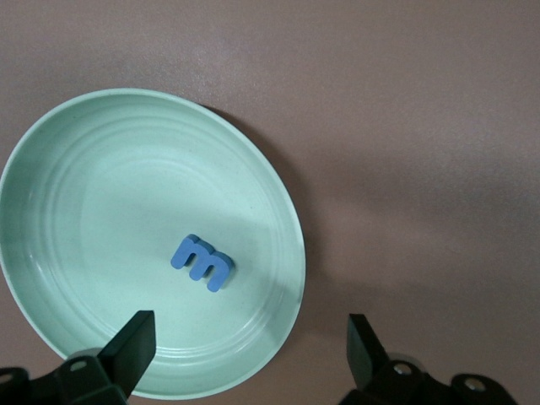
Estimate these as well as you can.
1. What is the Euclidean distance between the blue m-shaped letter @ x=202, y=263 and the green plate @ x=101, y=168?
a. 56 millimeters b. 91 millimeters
b
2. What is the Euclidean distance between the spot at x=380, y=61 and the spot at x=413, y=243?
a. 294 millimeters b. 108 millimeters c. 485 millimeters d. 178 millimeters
b
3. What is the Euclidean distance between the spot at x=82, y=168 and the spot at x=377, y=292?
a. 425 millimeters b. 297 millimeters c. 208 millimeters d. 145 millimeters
c
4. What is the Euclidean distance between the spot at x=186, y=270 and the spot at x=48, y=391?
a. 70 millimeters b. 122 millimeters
b
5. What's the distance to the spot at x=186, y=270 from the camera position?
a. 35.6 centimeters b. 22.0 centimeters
b
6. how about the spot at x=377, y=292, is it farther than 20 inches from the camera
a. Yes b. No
b
